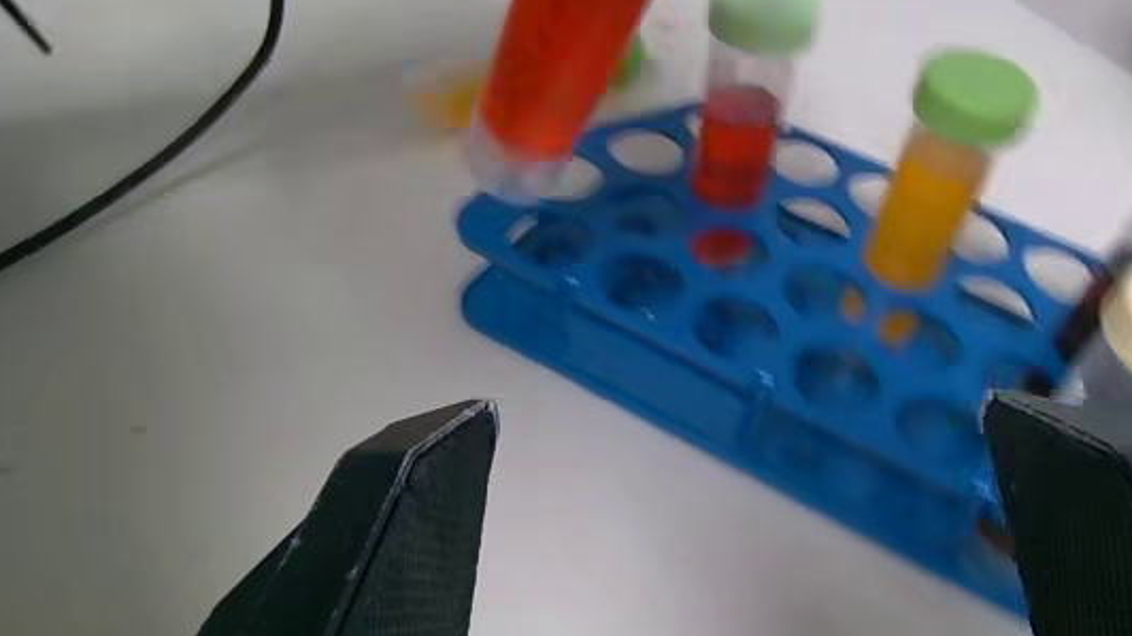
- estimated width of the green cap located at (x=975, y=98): 1.3 inches.
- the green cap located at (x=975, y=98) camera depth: 9.2 inches.
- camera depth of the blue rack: 10.5 inches.
